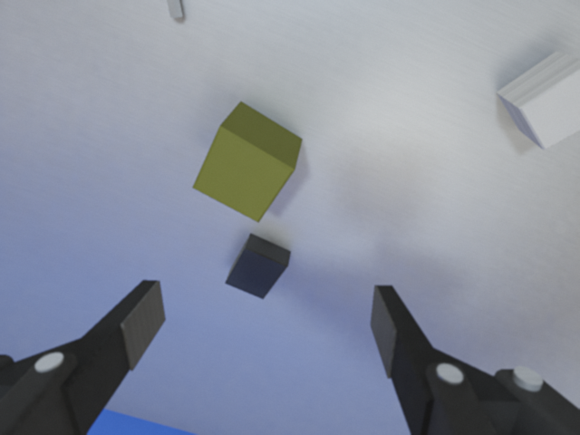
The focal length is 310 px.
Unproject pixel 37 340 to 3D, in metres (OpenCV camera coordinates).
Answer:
(-0.322, 0.157, 0.391)

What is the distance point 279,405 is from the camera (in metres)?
0.41

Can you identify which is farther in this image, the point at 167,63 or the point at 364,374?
the point at 364,374

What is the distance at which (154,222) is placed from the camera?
0.785ft

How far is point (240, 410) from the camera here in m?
0.44

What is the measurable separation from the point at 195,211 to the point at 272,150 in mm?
102

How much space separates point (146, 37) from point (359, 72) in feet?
0.37

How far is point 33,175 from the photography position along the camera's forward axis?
0.23 metres

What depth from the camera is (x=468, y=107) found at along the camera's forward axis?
0.16 m

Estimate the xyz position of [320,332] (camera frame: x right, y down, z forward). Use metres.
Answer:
(0.030, 0.112, 0.299)

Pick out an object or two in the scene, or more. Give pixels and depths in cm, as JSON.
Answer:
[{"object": "cube", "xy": [546, 100], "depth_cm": 13.0}, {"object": "block", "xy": [248, 162], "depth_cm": 15.0}]

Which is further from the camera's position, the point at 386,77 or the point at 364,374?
the point at 364,374

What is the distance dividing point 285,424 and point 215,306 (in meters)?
0.28

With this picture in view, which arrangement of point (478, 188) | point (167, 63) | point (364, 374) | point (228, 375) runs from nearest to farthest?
point (167, 63)
point (478, 188)
point (364, 374)
point (228, 375)

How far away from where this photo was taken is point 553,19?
0.440 ft

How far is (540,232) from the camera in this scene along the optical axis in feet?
0.66

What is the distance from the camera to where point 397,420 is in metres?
0.40

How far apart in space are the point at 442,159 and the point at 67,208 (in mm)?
274
